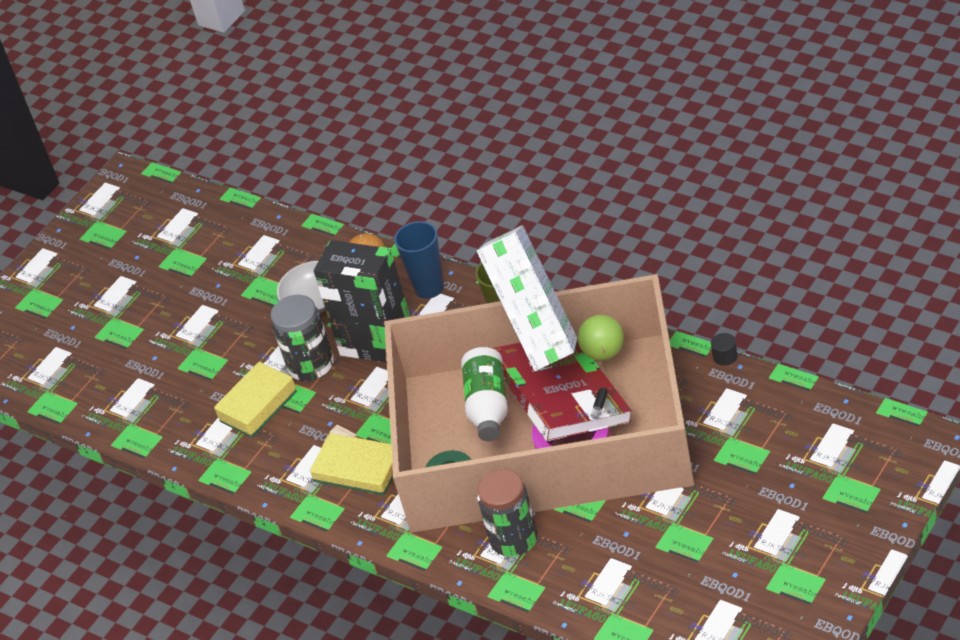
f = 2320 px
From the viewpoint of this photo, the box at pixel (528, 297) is 3.10 m away.
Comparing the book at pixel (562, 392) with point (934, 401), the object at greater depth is point (934, 401).
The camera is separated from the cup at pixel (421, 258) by 3.48 m.
